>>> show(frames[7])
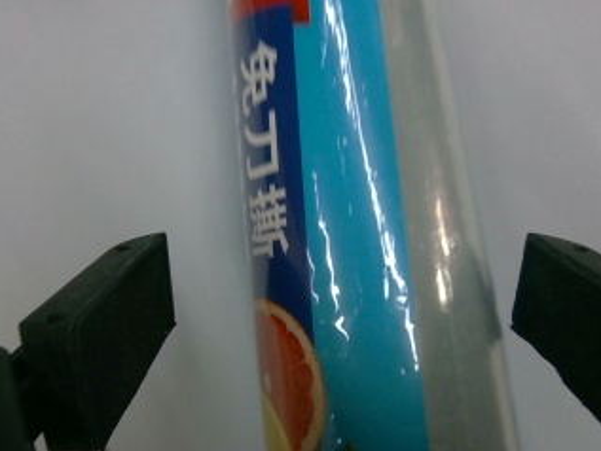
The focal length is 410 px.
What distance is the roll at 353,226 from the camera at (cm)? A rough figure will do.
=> 8 cm
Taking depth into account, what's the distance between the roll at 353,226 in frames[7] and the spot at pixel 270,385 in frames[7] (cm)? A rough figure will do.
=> 4 cm
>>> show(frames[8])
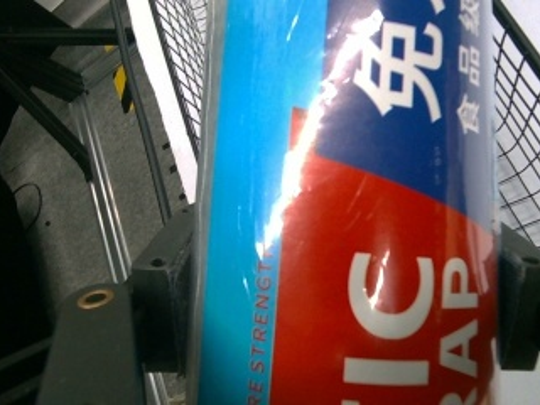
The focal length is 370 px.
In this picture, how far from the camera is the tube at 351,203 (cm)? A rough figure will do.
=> 6 cm
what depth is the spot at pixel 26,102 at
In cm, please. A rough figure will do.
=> 113 cm
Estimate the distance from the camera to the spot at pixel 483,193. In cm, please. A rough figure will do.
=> 6 cm
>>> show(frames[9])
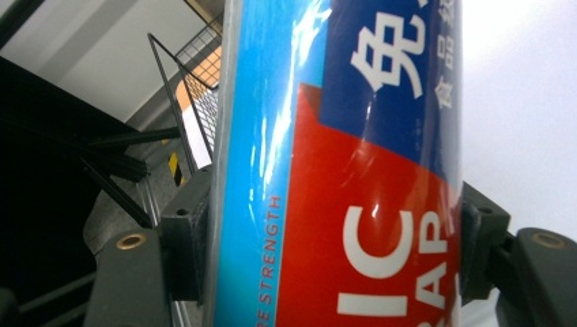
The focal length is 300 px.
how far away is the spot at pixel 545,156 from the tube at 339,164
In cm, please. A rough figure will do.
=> 25 cm
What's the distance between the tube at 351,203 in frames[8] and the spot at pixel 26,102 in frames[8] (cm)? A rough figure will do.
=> 134 cm
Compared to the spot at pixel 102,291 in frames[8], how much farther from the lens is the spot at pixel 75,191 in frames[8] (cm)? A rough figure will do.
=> 115 cm
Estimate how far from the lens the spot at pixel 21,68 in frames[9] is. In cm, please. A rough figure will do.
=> 102 cm
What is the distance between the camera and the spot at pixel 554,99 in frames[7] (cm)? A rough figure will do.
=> 15 cm
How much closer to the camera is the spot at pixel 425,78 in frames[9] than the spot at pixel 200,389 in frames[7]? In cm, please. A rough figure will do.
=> 6 cm
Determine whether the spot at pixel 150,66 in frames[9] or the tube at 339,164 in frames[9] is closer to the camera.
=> the tube at 339,164 in frames[9]
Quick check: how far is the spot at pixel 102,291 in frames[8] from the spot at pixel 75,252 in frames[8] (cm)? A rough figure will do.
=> 124 cm
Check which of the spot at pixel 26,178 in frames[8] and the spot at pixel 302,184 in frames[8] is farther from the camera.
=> the spot at pixel 26,178 in frames[8]
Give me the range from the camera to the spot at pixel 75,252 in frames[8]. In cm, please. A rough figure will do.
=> 116 cm
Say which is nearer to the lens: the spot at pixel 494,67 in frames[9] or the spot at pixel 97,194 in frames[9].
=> the spot at pixel 494,67 in frames[9]
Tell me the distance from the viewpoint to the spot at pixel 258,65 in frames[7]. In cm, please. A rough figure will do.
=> 9 cm
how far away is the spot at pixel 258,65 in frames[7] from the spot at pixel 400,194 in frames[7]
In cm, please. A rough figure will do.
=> 4 cm
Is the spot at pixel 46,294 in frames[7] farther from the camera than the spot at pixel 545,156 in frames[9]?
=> no
